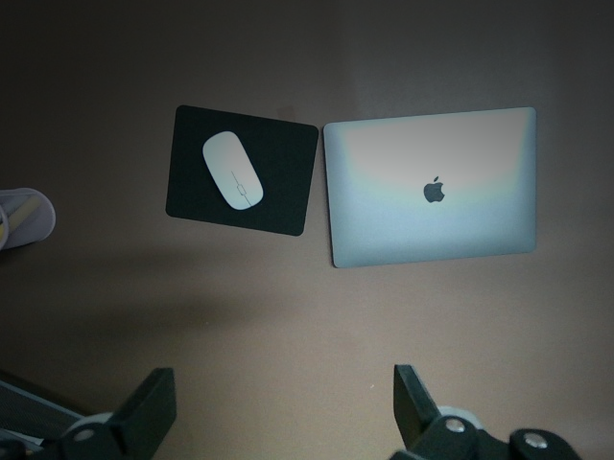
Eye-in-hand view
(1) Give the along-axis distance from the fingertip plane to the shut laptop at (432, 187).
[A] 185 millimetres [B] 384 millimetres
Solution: B
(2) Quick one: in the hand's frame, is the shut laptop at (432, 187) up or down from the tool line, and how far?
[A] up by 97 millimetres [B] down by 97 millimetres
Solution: A
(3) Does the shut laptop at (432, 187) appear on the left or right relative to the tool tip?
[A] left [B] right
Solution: B
